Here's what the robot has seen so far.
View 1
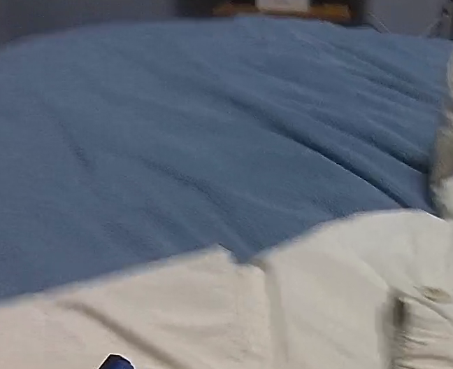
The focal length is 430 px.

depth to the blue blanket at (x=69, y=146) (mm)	506
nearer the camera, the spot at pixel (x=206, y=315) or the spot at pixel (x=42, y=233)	spot at pixel (x=206, y=315)
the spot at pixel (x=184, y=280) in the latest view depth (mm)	284
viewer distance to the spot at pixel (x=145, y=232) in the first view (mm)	375
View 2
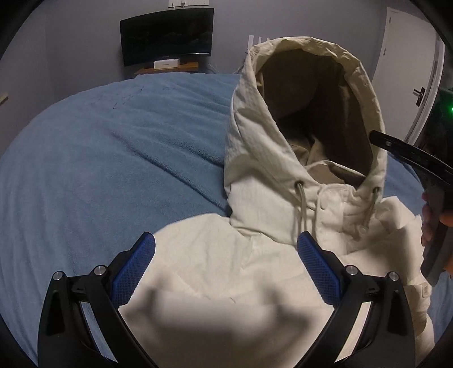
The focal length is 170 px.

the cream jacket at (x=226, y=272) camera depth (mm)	168
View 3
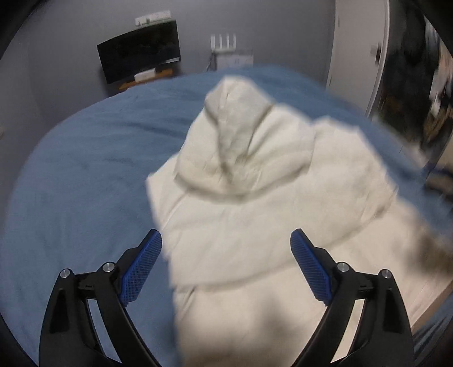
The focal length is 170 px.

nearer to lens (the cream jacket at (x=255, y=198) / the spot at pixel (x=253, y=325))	spot at pixel (x=253, y=325)
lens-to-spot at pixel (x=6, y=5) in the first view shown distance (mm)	1886
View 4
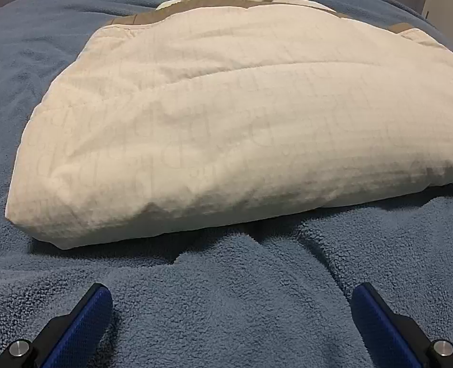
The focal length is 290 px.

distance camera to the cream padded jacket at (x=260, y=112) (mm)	189
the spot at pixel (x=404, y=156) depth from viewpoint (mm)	182
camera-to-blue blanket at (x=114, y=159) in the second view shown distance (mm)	270
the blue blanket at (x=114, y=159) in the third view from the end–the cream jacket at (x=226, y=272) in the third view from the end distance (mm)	272
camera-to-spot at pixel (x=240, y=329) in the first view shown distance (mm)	264
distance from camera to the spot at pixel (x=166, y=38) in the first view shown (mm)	846
